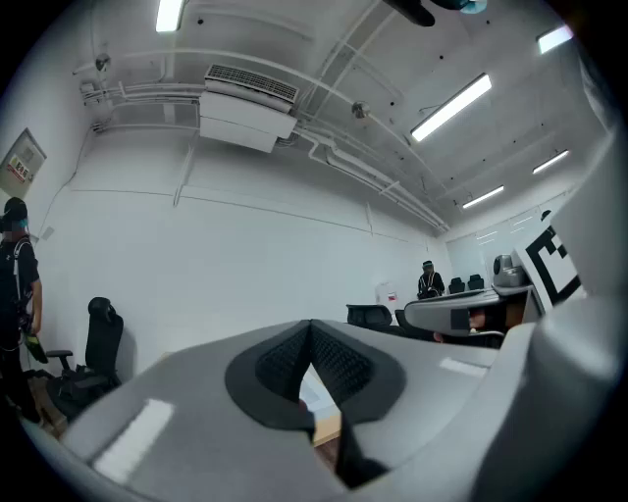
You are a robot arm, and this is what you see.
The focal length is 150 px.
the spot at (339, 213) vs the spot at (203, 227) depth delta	97.3 cm.
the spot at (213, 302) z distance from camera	104.6 cm.
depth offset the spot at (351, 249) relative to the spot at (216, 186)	70.6 cm.
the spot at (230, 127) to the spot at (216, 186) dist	65.0 cm.
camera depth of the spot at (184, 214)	110.1 cm.
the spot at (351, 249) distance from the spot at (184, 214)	199.5 cm.
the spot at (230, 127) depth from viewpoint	116.9 cm.
